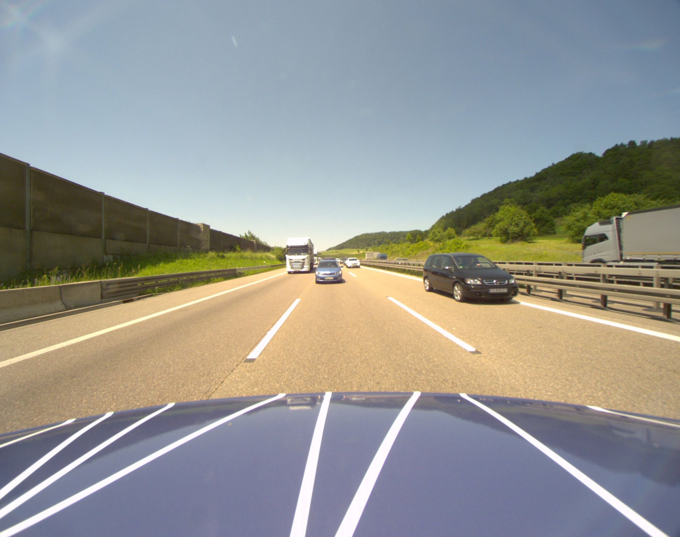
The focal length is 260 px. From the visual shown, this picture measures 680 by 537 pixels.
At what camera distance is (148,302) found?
1085 cm

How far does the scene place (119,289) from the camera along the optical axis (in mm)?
10197

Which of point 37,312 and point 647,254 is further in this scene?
point 647,254

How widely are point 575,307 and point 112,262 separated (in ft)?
77.3

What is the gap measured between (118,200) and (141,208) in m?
2.66

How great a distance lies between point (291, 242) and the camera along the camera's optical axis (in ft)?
92.9

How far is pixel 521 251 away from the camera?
44.1m

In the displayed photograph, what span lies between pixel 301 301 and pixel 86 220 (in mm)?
13694

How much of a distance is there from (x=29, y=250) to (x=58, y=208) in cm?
254

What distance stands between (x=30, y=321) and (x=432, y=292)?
13624 millimetres

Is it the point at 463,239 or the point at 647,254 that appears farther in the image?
the point at 463,239

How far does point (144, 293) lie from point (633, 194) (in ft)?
290

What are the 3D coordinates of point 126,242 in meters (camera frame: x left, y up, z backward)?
(14.96, 1.84, -17.60)

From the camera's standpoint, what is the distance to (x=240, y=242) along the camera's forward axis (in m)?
45.9

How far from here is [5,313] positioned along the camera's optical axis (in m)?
6.45

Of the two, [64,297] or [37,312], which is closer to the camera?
[37,312]

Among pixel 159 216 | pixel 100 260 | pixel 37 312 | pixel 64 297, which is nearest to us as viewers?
pixel 37 312

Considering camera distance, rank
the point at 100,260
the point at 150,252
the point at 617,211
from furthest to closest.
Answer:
the point at 617,211 → the point at 150,252 → the point at 100,260

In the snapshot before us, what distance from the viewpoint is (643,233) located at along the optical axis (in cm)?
1635

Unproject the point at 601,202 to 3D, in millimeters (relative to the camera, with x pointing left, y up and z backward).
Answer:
(-55174, 14062, -57655)

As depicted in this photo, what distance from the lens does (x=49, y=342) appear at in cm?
550

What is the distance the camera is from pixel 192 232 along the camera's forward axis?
28082mm

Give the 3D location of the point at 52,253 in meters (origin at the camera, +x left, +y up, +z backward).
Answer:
(13.62, 0.70, -11.79)
